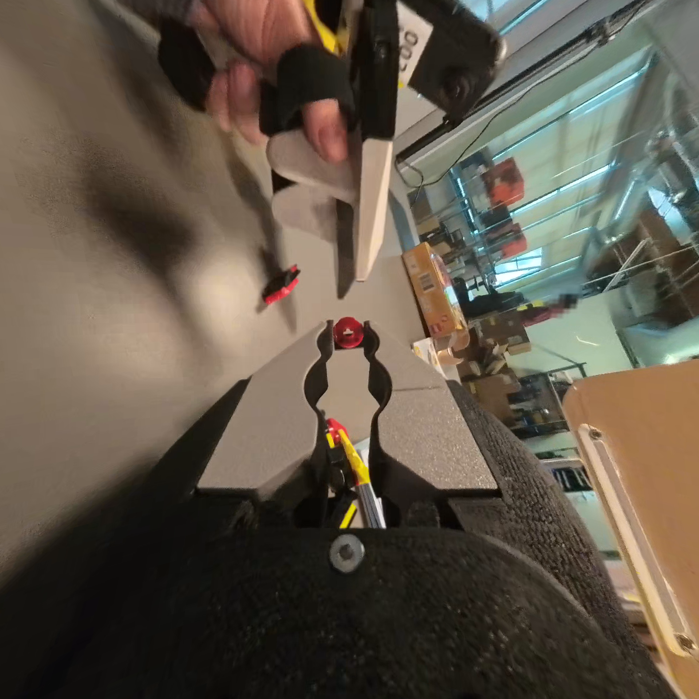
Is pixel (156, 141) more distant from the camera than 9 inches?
no
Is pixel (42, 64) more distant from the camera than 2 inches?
yes
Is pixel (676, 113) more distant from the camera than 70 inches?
yes
